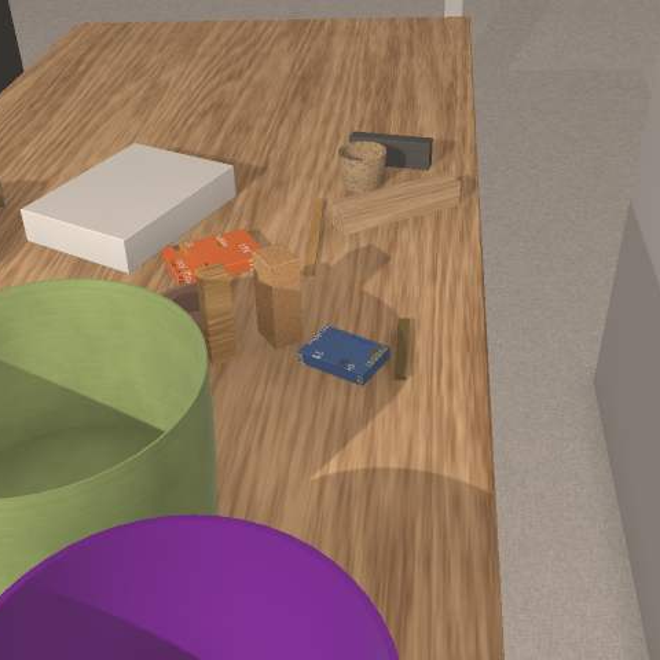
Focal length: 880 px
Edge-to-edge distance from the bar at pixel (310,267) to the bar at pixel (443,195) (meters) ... 0.010 metres
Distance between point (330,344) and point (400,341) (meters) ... 0.054 metres
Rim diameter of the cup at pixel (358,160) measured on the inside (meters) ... 0.046 metres
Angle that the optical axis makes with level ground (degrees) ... 36°
